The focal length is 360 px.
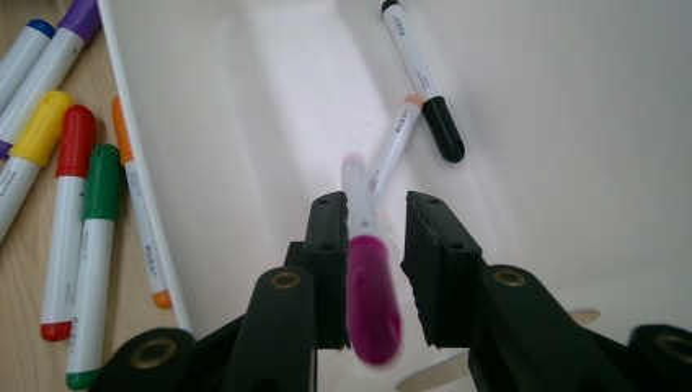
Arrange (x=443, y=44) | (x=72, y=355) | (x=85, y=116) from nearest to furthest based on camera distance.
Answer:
1. (x=72, y=355)
2. (x=85, y=116)
3. (x=443, y=44)

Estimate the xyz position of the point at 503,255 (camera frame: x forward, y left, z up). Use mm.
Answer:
(241, -108, -41)

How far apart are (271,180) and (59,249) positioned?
0.123 metres

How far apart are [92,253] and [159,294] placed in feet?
0.140

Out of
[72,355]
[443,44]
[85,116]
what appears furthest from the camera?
[443,44]

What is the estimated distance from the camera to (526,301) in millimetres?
62

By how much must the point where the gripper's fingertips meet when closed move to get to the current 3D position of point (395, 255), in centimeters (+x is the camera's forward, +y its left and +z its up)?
(11.8, -2.4, -3.2)

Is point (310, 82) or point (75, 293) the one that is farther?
point (310, 82)

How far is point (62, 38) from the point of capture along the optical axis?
222 mm

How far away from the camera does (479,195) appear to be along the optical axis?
0.247m

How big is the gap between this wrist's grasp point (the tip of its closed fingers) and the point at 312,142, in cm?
14.2

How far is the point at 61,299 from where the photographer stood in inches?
7.41

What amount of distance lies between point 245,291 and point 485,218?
16.6 centimetres

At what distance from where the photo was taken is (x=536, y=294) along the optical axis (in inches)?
2.50

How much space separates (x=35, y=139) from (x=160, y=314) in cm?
12.5

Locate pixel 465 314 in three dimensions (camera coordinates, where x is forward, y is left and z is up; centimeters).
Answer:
(7.6, -2.6, -2.6)

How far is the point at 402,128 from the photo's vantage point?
0.250m

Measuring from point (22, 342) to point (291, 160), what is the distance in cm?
18.0

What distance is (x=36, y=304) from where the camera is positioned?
0.648 ft

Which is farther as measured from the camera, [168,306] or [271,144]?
[271,144]

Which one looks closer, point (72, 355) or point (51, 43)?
point (72, 355)

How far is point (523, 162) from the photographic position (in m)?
0.250

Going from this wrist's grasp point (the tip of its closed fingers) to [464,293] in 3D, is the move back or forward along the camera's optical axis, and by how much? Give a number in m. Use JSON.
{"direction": "back", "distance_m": 0.037}

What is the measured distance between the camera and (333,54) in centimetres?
26.3

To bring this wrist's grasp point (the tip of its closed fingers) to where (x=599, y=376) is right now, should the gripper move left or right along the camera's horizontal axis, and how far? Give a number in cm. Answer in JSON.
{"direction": "right", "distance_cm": 2.6}

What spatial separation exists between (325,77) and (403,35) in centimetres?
6.8

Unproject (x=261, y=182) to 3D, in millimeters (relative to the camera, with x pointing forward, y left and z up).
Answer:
(232, 55, 9)
